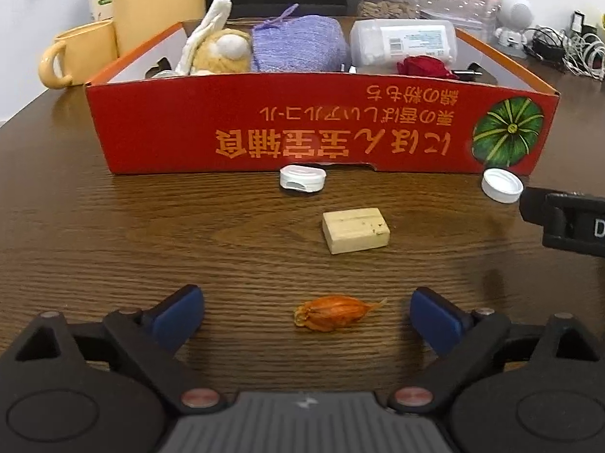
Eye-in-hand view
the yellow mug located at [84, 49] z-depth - 401 mm
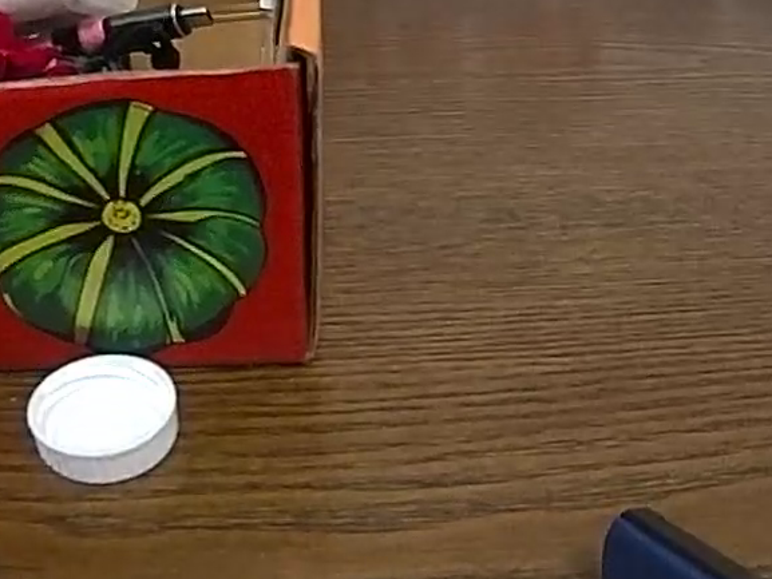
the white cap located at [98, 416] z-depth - 191 mm
